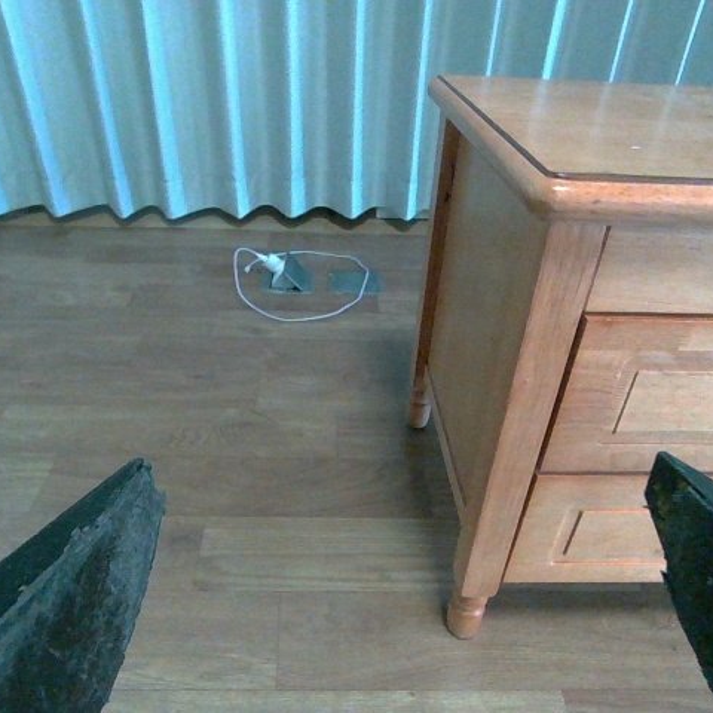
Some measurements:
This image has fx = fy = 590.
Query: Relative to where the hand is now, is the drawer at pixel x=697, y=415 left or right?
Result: Right.
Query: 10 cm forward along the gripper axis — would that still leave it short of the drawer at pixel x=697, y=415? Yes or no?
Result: Yes.
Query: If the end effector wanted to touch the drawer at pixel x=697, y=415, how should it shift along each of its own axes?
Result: Right by 26.8 cm, then down by 18.9 cm, then forward by 29.4 cm.
